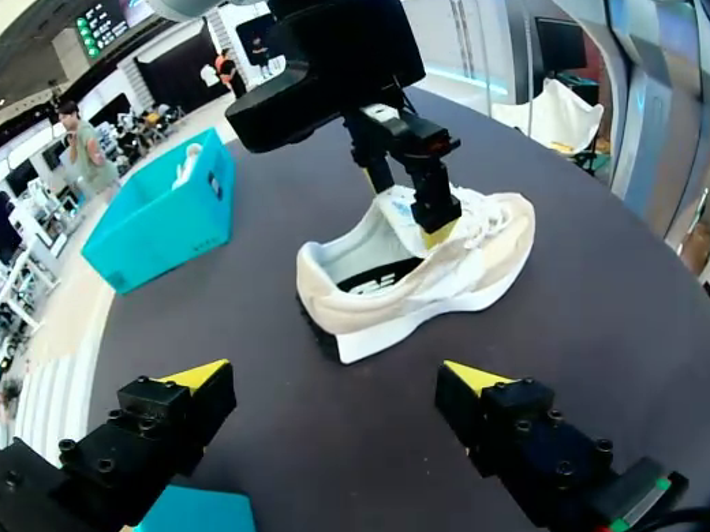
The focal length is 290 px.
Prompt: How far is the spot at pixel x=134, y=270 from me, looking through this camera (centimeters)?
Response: I'd estimate 44.5cm.

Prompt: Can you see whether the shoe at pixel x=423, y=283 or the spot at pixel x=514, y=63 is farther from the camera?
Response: The spot at pixel x=514, y=63 is deeper.

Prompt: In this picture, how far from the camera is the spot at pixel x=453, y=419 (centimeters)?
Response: 9.1cm or so.

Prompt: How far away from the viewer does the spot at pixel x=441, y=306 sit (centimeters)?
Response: It's about 27.2cm away.

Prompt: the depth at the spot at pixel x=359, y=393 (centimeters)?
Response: Around 26.2cm.

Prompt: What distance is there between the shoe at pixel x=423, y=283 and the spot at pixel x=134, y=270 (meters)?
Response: They're about 0.528m apart.

